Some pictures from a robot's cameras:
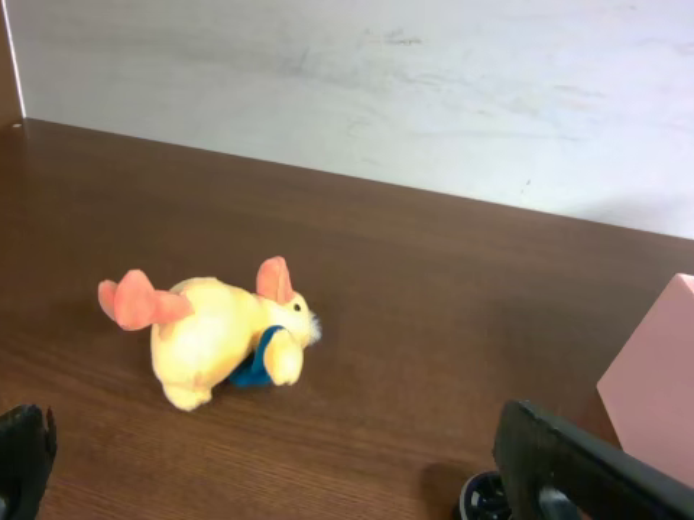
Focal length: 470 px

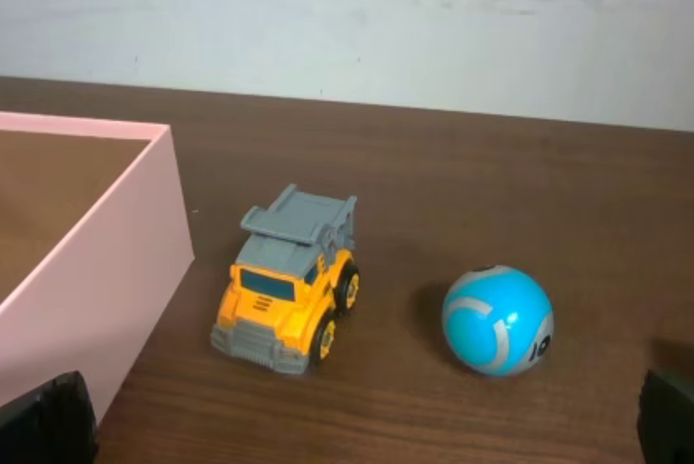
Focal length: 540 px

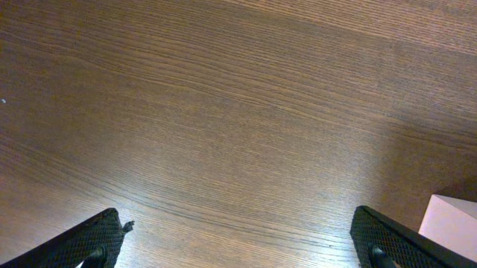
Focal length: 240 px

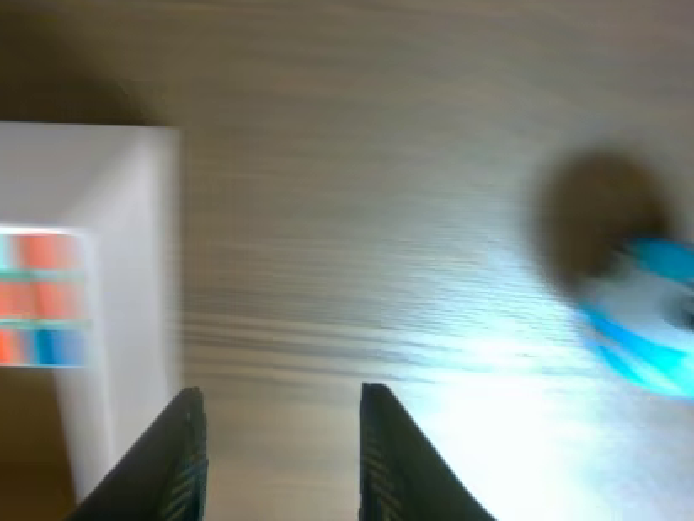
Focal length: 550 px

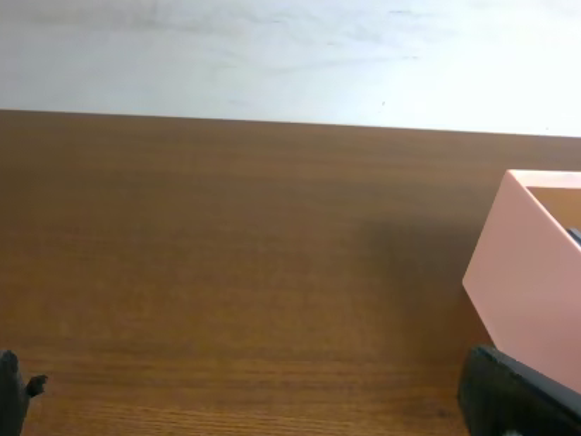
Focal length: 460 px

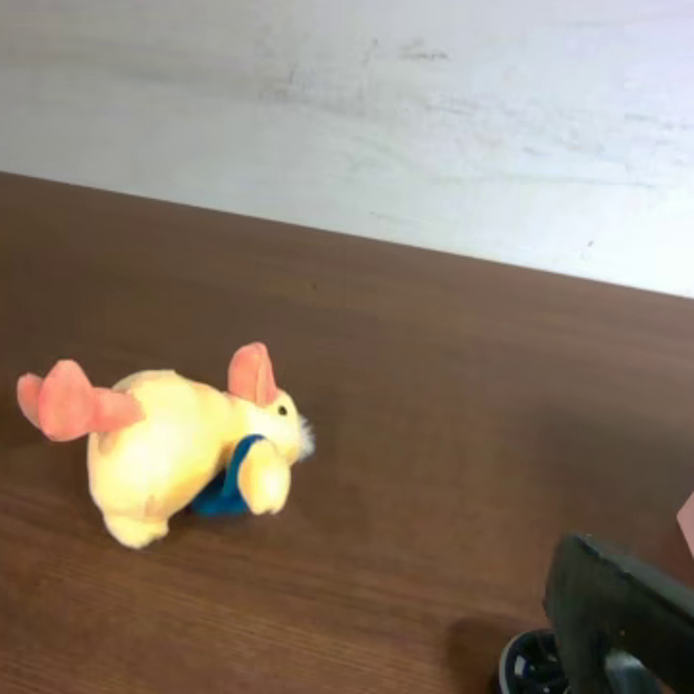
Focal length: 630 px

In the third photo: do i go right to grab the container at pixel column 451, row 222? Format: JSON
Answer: {"value": true}
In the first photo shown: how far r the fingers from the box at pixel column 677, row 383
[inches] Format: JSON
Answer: {"value_in": 11.0}
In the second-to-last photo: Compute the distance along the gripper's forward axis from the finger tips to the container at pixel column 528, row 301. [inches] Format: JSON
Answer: {"value_in": 6.0}
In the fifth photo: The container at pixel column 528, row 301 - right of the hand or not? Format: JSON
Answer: {"value": true}
